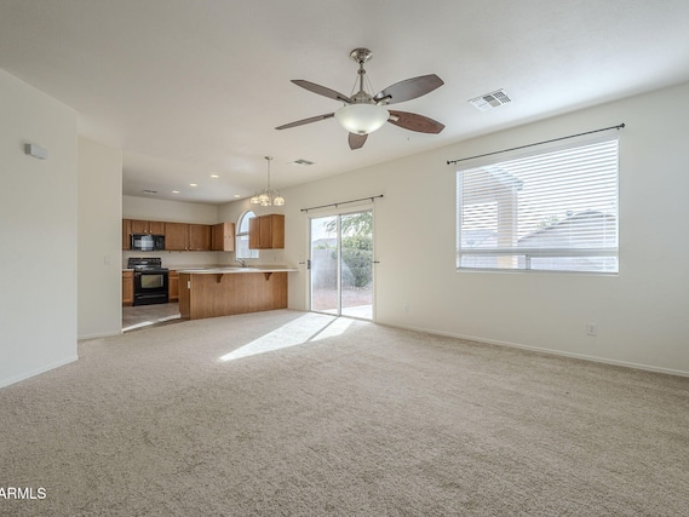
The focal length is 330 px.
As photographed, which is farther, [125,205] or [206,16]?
[125,205]

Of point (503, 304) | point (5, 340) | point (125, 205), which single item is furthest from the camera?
point (125, 205)

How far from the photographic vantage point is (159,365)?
344 cm

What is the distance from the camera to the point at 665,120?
124 inches

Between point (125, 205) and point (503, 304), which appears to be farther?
point (125, 205)

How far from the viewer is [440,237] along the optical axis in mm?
4777

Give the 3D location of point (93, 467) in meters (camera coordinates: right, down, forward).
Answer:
(-1.29, 1.08, 1.74)

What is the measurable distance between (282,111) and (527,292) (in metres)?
3.47

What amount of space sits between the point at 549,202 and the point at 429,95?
1.90m

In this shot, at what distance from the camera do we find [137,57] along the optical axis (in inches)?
103

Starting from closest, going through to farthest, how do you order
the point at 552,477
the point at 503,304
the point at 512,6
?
the point at 552,477, the point at 512,6, the point at 503,304

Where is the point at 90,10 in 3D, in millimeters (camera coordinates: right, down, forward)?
(-1610, -1574, 2129)

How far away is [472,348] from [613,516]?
2.69m

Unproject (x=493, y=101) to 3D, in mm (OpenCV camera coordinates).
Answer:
(1504, -1586, 3360)

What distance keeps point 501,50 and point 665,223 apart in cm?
229

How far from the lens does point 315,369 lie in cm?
330

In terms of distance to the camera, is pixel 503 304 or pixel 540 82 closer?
pixel 540 82

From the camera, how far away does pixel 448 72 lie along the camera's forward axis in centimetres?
285

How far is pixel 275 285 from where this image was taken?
7322 mm

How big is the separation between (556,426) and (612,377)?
55.2 inches

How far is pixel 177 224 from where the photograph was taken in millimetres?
9216

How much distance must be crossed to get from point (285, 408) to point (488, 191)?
3563mm

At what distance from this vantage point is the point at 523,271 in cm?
403
